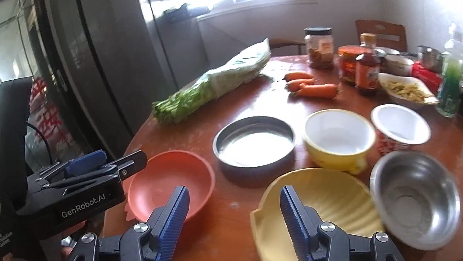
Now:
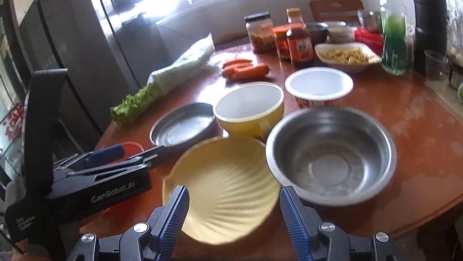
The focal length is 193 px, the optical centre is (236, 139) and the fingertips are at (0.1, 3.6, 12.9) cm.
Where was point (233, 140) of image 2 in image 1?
[328, 173]
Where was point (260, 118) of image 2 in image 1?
[358, 154]
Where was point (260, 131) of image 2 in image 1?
[354, 167]
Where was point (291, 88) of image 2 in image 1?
[379, 124]
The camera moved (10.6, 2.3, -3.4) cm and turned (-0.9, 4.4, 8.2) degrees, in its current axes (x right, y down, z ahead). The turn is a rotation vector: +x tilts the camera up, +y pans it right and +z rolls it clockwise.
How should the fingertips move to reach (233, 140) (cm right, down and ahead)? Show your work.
Same point in image 1: (328, 173)
Lens distortion: too large to triangulate
Estimated depth ≈ 26.0 cm
Right of the camera = (x - centre x) * depth / focal length = (233 - 236) * 26.0 / 193 = -0.4 cm
Down from the camera = (y - centre y) * depth / focal length = (140 - 139) * 26.0 / 193 = 0.1 cm
Offset = (right, down, depth) - fingertips = (-0.4, 0.1, 26.0) - (0.1, 3.6, 12.9) = (-0.5, -3.5, 13.1) cm
Between the fingers? no
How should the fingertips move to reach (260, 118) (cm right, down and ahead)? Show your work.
Same point in image 1: (358, 154)
Lens distortion: too large to triangulate
Estimated depth ≈ 25.0 cm
Right of the camera = (x - centre x) * depth / focal length = (260 - 236) * 25.0 / 193 = 3.1 cm
Down from the camera = (y - centre y) * depth / focal length = (118 - 139) * 25.0 / 193 = -2.7 cm
Offset = (right, down, depth) - fingertips = (3.1, -2.7, 25.0) - (0.1, 3.6, 12.9) = (3.0, -6.3, 12.1) cm
Between the fingers? no
